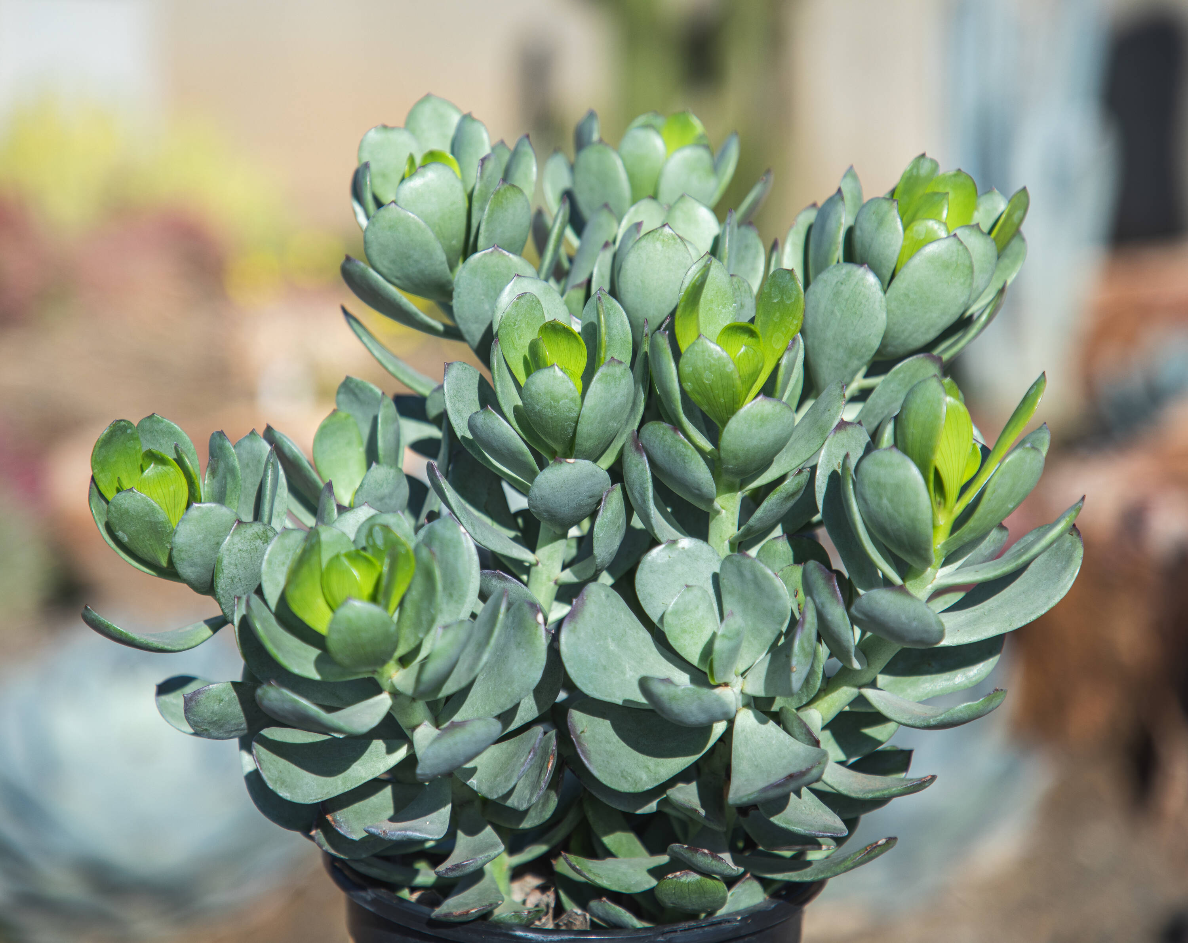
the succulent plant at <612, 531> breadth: 11 inches
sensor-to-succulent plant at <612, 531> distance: 18 inches
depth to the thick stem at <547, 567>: 19 inches
